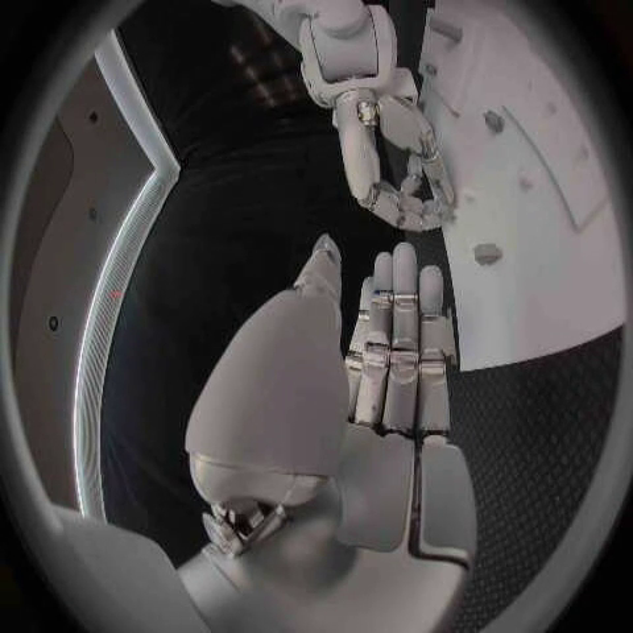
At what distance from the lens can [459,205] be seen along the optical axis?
0.16 metres
